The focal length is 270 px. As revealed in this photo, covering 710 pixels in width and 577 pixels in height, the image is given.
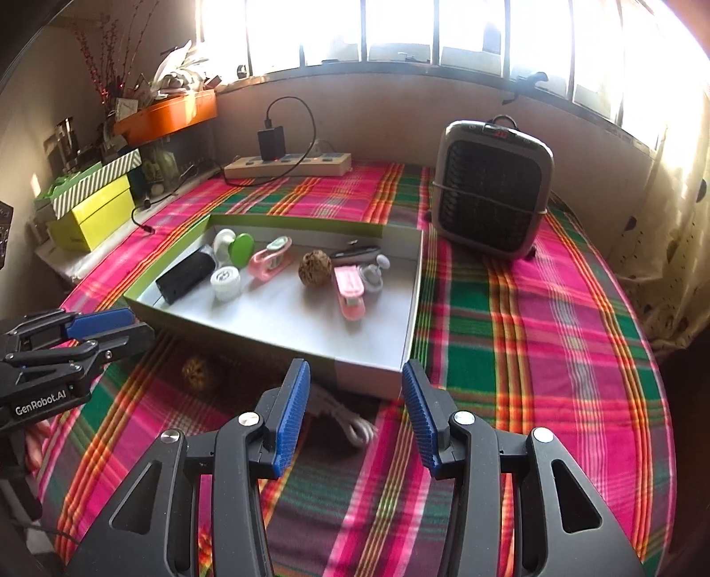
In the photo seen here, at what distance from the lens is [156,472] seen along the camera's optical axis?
0.162 feet

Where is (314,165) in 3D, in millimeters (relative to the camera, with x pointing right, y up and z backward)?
(-67, 231, -436)

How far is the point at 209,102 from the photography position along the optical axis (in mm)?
446

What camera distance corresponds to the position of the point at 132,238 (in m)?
0.34

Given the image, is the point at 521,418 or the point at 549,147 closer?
the point at 521,418

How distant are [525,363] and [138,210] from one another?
69.1 cm

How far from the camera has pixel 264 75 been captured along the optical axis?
444mm

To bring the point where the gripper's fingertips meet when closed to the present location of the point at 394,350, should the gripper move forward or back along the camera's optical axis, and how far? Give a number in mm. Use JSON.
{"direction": "forward", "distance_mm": 55}

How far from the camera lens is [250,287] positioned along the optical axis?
234mm

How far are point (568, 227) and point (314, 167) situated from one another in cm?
44.9

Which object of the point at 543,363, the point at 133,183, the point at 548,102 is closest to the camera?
the point at 543,363

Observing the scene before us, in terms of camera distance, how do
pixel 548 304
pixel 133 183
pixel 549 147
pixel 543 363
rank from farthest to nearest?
pixel 133 183 > pixel 549 147 > pixel 548 304 > pixel 543 363

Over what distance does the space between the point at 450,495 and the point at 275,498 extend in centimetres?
9.5

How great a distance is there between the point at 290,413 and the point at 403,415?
0.298ft

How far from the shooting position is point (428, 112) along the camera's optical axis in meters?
0.42

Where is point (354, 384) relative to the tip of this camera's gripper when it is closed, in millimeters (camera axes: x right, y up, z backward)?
(0, -13, -22)

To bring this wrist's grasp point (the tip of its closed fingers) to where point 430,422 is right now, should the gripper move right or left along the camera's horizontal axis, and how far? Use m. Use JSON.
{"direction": "right", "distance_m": 0.023}

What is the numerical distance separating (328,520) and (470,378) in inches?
4.96

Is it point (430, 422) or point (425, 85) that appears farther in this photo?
point (425, 85)

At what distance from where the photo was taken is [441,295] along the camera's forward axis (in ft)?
0.74

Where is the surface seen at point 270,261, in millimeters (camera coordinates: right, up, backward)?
(-74, 32, -235)

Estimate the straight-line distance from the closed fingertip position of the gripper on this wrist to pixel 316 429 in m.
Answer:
0.05

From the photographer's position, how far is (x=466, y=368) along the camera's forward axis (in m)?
0.17

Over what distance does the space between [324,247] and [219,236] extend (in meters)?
0.11

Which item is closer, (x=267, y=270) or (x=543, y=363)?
(x=543, y=363)

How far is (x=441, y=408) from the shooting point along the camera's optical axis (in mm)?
83

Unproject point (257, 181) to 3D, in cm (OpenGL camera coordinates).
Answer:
(-17.8, 21.7, -45.6)
